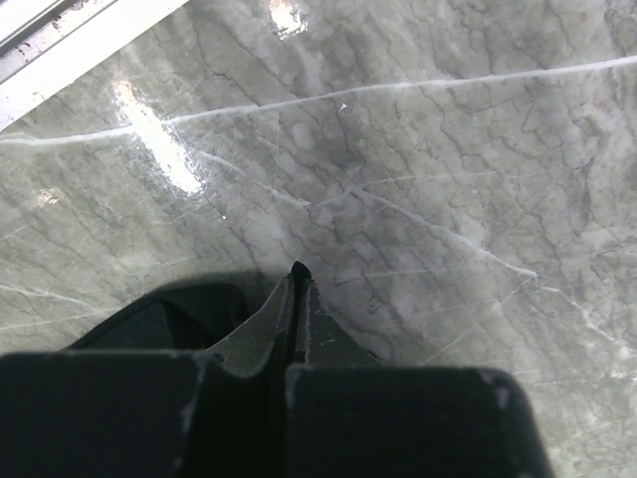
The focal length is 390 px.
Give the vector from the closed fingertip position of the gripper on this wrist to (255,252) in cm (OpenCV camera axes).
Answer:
(-2.0, -1.3, 1.1)

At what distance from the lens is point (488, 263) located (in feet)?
0.55

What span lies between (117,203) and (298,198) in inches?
2.74

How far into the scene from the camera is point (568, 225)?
0.16 metres

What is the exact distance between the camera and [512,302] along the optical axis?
0.18 meters

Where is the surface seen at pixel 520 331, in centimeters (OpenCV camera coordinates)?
(9.6, 4.2, 18.3)

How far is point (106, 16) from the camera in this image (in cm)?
13.9

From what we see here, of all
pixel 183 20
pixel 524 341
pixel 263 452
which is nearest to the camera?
pixel 263 452

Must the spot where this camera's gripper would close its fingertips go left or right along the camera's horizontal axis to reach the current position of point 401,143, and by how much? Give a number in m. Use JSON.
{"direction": "right", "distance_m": 0.038}

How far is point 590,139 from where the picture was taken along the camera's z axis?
0.486ft

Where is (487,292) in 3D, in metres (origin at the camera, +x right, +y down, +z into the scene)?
(0.076, 0.023, 0.174)

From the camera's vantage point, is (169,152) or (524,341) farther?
(524,341)

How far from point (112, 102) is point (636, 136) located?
19.5 cm

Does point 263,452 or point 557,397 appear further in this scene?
point 557,397

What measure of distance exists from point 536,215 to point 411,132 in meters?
0.07

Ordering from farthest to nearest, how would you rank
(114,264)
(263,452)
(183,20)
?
1. (114,264)
2. (183,20)
3. (263,452)

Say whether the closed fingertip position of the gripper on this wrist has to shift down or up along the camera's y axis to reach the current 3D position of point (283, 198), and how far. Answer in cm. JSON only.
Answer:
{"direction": "up", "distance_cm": 3.4}

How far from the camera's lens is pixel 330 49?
13.2cm

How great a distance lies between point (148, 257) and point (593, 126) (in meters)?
0.18

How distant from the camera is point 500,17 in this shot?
0.427ft

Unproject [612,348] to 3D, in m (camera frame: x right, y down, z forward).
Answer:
(0.146, 0.053, 0.190)

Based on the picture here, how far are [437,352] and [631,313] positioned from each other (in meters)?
0.09

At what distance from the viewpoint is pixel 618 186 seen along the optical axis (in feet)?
0.51

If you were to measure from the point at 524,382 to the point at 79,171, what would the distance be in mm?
224

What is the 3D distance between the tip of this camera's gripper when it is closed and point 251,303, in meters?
0.03

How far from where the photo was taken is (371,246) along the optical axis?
0.532ft

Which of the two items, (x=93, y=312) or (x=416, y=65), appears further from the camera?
(x=93, y=312)
